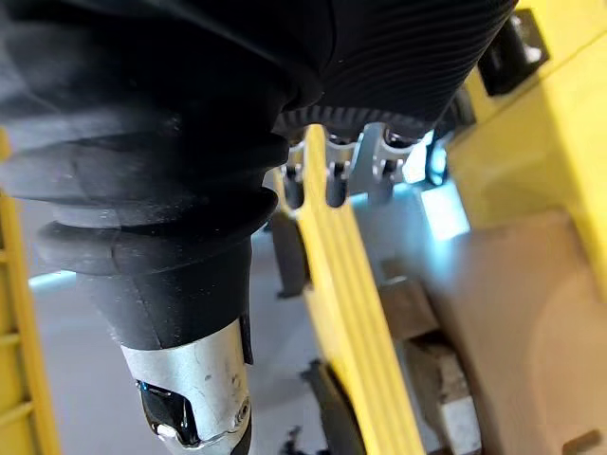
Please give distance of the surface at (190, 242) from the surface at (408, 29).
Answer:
Approx. 0.068 metres
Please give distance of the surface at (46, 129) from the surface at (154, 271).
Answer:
Approx. 0.032 metres
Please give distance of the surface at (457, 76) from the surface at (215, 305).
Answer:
Approx. 0.097 metres
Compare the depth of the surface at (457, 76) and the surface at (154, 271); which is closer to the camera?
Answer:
The surface at (154, 271)
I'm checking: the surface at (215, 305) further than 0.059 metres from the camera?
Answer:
Yes
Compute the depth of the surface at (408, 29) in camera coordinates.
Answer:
Approx. 0.065 metres
